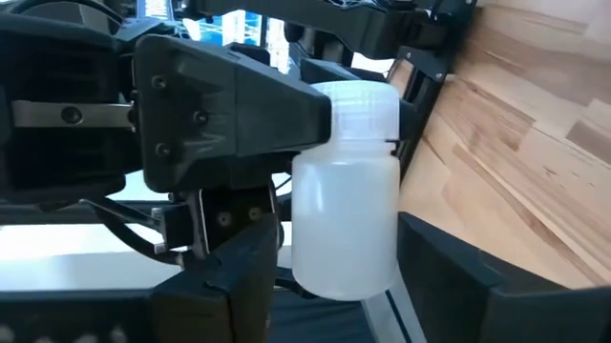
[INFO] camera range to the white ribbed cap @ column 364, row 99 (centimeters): 10
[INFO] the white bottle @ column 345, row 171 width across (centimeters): 4
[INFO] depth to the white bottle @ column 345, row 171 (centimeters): 10
